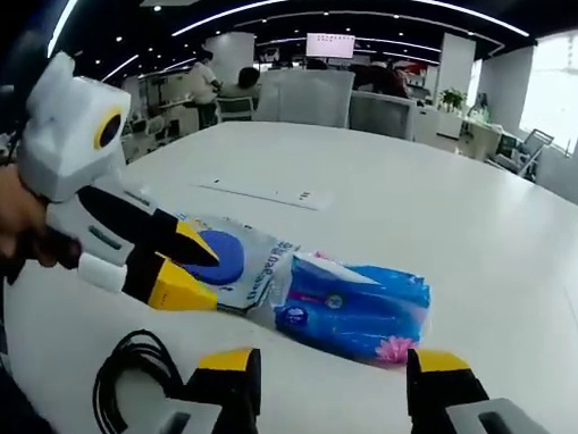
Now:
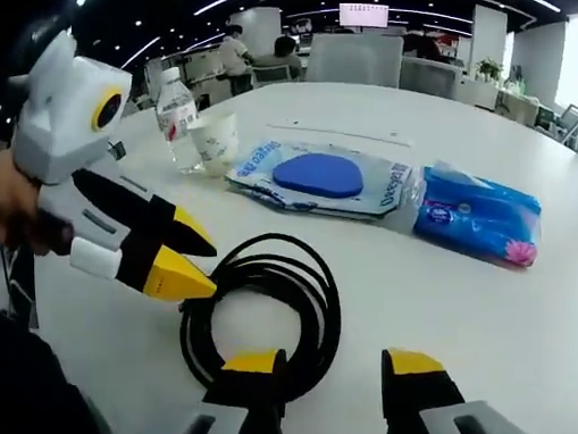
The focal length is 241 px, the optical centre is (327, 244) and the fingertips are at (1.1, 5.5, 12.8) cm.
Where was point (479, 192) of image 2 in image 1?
[349, 287]
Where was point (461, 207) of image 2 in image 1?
[331, 300]
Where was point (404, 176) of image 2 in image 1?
[278, 263]
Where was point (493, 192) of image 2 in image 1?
[367, 286]
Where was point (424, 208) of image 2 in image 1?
[281, 307]
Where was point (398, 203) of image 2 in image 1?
[257, 300]
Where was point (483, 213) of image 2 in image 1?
[357, 307]
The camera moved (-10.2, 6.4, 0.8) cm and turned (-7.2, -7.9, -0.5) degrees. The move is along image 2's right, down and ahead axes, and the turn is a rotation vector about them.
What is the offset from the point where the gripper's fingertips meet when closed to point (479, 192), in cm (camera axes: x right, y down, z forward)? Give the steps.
Match in image 1: (349, 287)
Lens distortion: too large to triangulate
Estimated depth ≈ 20.3 cm
Right of the camera ≈ 15.2 cm
Down from the camera ≈ -5.2 cm
Offset = (right, down, depth) − fingertips = (15.2, -5.2, 20.3) − (1.1, 5.5, 12.8) = (14.1, -10.7, 7.5) cm
Between the fingers? no
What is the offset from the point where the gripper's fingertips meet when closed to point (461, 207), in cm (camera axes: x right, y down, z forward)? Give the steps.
Match in image 1: (331, 300)
Lens distortion: too large to triangulate
Estimated depth ≈ 21.5 cm
Right of the camera ≈ 13.5 cm
Down from the camera ≈ -3.8 cm
Offset = (right, down, depth) − fingertips = (13.5, -3.8, 21.5) − (1.1, 5.5, 12.8) = (12.4, -9.3, 8.7) cm
Between the fingers? no
